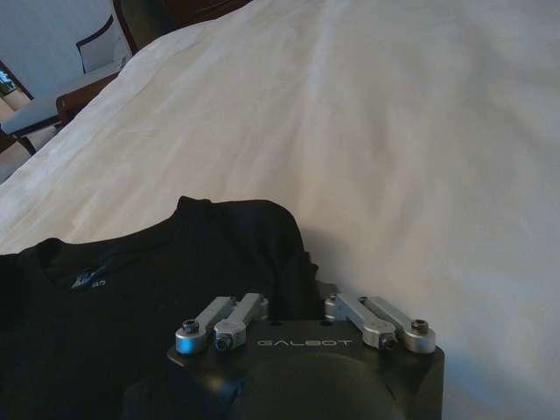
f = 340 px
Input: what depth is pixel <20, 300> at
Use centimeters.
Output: 30.0 cm
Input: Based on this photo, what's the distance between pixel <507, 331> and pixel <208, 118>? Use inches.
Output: 16.1 in
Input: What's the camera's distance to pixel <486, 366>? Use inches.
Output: 6.1 in
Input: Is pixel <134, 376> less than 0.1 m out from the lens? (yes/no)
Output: No
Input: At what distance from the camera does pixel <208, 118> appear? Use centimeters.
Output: 46.6 cm
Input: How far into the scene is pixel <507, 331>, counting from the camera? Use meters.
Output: 0.162 m
